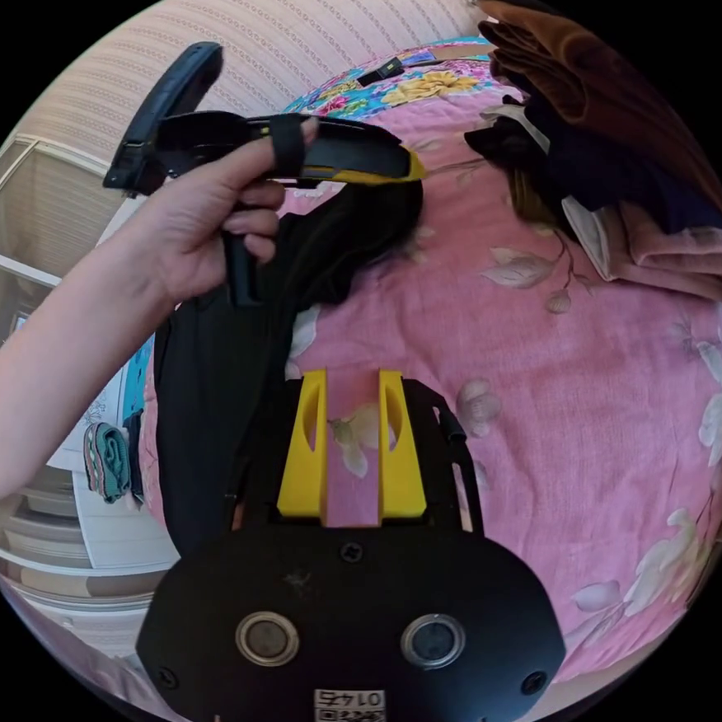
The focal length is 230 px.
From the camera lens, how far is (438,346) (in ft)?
0.50

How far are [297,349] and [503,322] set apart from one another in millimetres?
178

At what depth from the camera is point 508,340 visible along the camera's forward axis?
0.13 m

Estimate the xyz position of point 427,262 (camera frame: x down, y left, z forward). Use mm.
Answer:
(-79, -53, 172)

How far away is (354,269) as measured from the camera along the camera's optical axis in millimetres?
190

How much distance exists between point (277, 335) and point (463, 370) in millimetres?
169

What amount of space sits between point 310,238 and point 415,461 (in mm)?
223

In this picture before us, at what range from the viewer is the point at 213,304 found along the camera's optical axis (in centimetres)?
36.0

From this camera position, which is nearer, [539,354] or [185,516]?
[539,354]

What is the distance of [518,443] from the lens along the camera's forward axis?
0.366 feet

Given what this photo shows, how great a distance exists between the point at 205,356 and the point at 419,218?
14.43 inches

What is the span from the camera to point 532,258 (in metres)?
0.13

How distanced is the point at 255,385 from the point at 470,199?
0.948 ft

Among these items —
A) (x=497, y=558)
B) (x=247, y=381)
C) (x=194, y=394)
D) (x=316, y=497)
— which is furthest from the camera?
(x=194, y=394)

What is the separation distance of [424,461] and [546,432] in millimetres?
93

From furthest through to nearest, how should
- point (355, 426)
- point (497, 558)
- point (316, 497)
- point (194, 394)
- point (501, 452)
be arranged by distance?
1. point (194, 394)
2. point (355, 426)
3. point (501, 452)
4. point (316, 497)
5. point (497, 558)

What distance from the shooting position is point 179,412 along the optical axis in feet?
1.12

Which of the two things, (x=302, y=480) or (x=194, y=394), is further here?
(x=194, y=394)

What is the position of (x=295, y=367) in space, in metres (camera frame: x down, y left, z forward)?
(0.006, 0.063, 0.215)

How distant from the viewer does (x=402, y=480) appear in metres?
0.07

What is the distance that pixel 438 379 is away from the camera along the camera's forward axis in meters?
0.15

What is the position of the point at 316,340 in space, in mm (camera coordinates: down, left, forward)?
(-19, 41, 210)

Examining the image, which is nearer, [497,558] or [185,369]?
[497,558]
